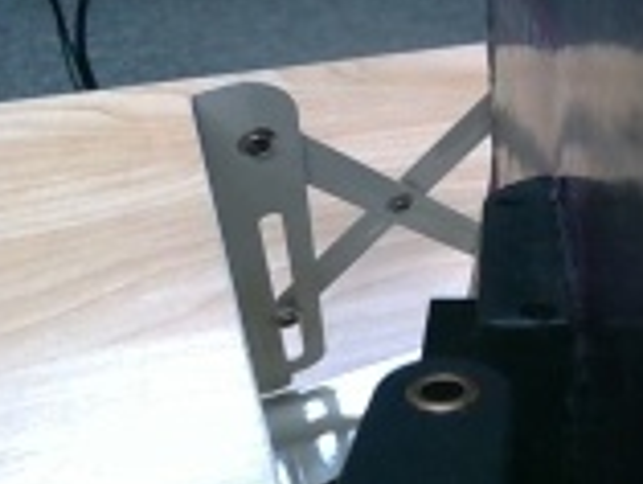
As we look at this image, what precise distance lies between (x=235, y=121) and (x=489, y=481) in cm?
16.2

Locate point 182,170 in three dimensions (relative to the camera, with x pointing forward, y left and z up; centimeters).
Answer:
(40.8, 5.9, 3.2)

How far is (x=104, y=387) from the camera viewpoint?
357 millimetres

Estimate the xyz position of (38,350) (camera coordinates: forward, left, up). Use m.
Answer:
(0.367, 0.104, -0.041)

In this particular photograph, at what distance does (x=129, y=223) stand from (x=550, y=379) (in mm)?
325

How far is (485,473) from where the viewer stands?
0.066 metres

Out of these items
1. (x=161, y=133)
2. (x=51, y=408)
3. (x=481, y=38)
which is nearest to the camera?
(x=51, y=408)

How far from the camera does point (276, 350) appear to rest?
31.8 cm

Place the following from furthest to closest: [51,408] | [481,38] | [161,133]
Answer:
[481,38] > [161,133] > [51,408]

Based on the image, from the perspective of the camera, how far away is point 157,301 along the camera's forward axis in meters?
0.375

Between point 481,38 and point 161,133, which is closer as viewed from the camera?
point 161,133

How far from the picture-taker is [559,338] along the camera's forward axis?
0.086 m

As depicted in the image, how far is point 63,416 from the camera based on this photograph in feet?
1.156

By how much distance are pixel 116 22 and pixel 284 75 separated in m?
0.974

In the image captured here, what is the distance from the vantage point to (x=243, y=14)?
4.375 ft

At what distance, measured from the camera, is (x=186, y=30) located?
51.99 inches

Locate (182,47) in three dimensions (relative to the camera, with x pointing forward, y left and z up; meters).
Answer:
(1.302, 0.189, 0.275)

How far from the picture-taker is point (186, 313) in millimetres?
371

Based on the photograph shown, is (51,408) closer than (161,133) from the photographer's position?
Yes

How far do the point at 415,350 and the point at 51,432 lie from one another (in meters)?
0.135

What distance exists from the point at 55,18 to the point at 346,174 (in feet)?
3.919

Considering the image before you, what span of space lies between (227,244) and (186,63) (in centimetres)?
107.5
